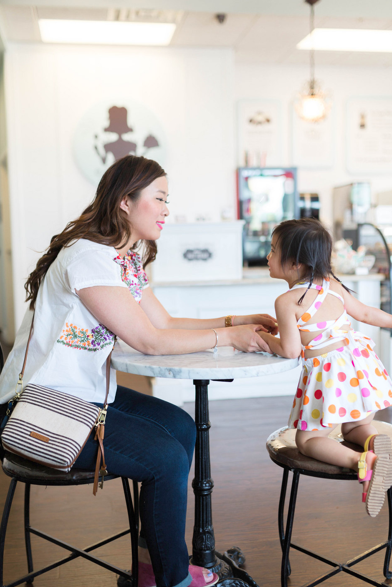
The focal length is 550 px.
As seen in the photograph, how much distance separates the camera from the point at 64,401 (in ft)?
4.78

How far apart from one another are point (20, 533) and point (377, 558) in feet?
4.51

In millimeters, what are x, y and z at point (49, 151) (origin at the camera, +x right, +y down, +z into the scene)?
(-1465, -1428, 5553)

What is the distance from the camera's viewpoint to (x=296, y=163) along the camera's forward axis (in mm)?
6732

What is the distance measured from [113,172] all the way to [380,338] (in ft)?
10.6

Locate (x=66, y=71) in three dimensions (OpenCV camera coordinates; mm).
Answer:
(-1275, -2186, 5475)

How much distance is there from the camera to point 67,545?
1.73 m

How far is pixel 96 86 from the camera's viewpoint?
5.54m

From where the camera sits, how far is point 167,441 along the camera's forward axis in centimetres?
151

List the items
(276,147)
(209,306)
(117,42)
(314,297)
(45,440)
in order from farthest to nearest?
(276,147)
(117,42)
(209,306)
(314,297)
(45,440)

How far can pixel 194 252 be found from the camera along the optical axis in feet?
13.6

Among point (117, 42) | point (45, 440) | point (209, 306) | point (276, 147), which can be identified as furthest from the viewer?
point (276, 147)

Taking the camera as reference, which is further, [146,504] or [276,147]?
[276,147]

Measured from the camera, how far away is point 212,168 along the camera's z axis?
582 centimetres

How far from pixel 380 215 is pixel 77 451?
3661mm

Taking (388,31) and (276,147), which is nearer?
(388,31)

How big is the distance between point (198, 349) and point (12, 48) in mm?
4862

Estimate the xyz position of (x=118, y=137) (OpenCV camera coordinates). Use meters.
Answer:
(-0.78, -1.56, 5.57)

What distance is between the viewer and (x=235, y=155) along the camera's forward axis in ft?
21.5

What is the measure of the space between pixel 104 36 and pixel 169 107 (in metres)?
0.90

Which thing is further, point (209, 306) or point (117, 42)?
point (117, 42)

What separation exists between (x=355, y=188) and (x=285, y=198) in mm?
773

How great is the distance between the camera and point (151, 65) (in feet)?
18.4
